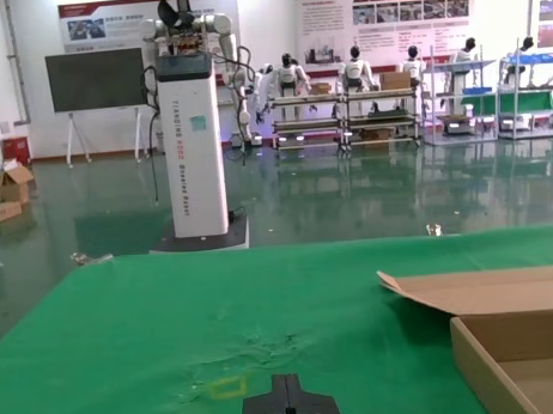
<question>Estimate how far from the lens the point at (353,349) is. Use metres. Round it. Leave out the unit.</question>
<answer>0.6</answer>
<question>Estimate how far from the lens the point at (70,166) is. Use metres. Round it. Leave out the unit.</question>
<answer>6.2</answer>
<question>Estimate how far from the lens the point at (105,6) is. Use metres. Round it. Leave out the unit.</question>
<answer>6.4</answer>
